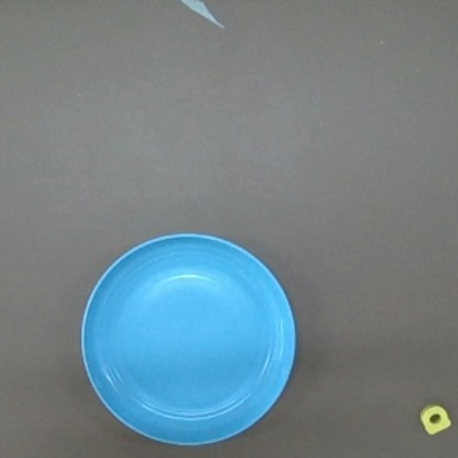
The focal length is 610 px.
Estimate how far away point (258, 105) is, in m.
0.569
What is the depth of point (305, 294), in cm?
58.1
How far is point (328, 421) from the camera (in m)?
0.590
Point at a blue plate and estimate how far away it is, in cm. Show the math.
Location: (189, 342)
Endpoints: (80, 339), (295, 339)
Apparent span = 295 - 80 = 215 px
Real span ≈ 19.9 cm
Depth = focal length × real span / apparent span = 610 × 19.9 / 215 = 56.5 cm
